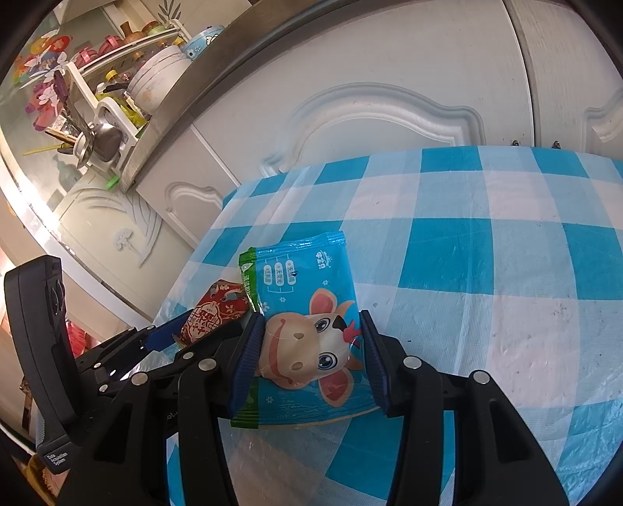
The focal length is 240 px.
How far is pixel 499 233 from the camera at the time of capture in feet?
0.381

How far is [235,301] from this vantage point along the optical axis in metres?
0.171

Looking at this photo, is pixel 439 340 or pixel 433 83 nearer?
pixel 439 340

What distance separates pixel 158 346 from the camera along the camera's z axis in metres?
0.155

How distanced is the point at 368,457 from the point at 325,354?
0.058 meters

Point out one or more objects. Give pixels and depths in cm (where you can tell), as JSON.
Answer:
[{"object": "blue-and-green wet-wipe packet", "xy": [308, 335], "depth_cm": 11.4}, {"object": "red packet", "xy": [214, 315], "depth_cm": 16.5}, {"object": "dish rack", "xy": [101, 117]}]

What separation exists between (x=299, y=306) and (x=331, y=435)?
0.237ft

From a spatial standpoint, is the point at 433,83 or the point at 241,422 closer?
the point at 241,422

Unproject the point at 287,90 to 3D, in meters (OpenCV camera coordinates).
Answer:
(-0.027, -0.179, 0.209)

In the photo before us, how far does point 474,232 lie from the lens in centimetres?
12.7

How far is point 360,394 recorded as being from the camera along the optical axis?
9.3 cm

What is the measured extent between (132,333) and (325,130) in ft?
0.923

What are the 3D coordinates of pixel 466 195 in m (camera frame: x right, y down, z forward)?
(0.114, -0.046, 0.147)

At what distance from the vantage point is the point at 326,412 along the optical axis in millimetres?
92

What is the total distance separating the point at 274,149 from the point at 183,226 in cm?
44.1

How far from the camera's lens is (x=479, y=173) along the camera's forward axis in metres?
0.152

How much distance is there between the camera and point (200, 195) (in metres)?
0.435

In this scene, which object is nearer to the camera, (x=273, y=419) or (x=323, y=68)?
(x=273, y=419)
